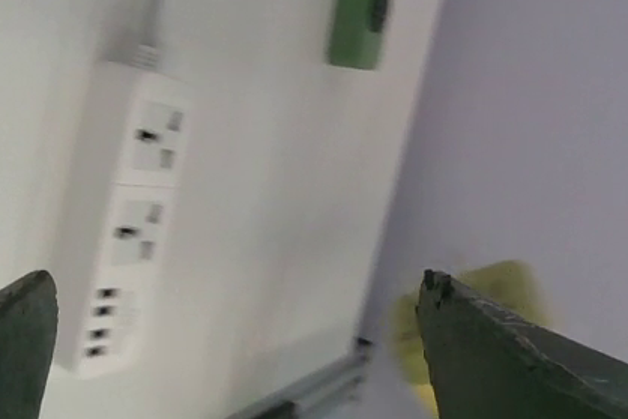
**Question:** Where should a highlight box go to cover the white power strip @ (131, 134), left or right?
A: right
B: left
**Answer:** B

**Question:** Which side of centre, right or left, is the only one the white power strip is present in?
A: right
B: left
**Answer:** B

